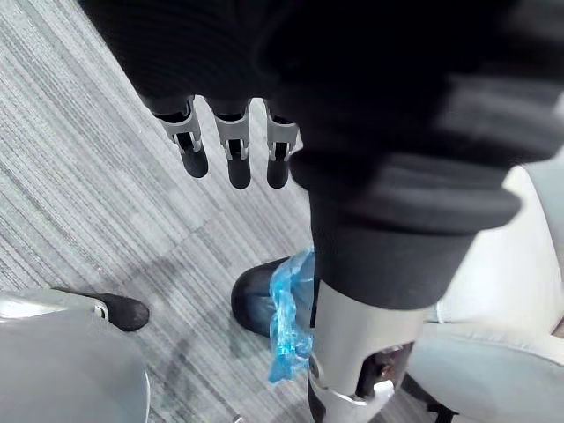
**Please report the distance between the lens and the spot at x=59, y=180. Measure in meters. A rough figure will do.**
0.51 meters

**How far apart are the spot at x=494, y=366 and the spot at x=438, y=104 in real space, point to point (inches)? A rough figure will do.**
28 inches

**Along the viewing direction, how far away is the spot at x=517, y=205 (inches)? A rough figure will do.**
2 inches

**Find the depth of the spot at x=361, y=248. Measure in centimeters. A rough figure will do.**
6 centimeters

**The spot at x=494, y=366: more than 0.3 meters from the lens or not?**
yep

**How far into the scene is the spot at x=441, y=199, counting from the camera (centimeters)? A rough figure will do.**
5 centimeters

